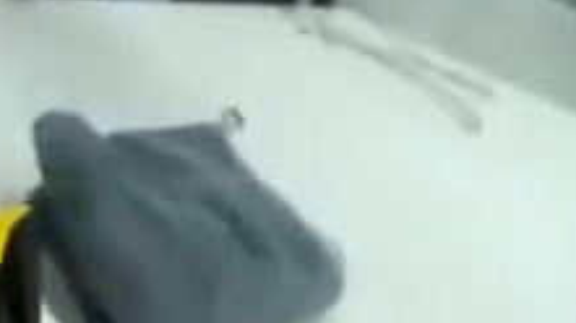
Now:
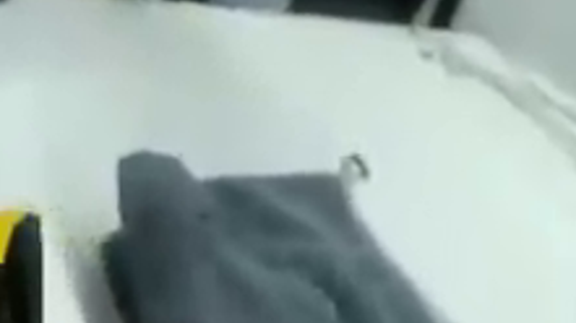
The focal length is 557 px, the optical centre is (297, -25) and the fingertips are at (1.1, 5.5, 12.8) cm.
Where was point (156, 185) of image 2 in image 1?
[67, 141]
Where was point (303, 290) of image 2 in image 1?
[199, 213]
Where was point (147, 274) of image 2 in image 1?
[66, 209]
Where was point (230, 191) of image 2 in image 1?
[130, 142]
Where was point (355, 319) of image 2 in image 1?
[245, 232]
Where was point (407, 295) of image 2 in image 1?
[287, 214]
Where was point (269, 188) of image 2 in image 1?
[163, 138]
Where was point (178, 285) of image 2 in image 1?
[93, 215]
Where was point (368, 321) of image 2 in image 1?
[256, 234]
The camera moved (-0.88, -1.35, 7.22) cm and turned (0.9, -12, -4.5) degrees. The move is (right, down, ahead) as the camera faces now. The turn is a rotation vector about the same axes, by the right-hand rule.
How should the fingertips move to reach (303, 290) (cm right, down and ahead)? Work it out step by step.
In image 1: (199, 213)
Lens distortion: too large to triangulate
Estimated depth ≈ 27.0 cm
Right of the camera ≈ 0.3 cm
Down from the camera ≈ 17.3 cm
From the fingertips = (right, down, depth) - fingertips = (0.3, 17.3, 27.0) - (1.1, 5.5, 12.8) = (-0.8, 11.8, 14.2) cm
Would the fingertips close on that exact spot? no
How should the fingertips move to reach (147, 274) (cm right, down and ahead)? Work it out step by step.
In image 1: (66, 209)
Lens distortion: too large to triangulate
Estimated depth ≈ 24.8 cm
Right of the camera ≈ -7.7 cm
Down from the camera ≈ 15.4 cm
From the fingertips = (right, down, depth) - fingertips = (-7.7, 15.4, 24.8) - (1.1, 5.5, 12.8) = (-8.8, 9.9, 12.0) cm
Would the fingertips close on that exact spot? no
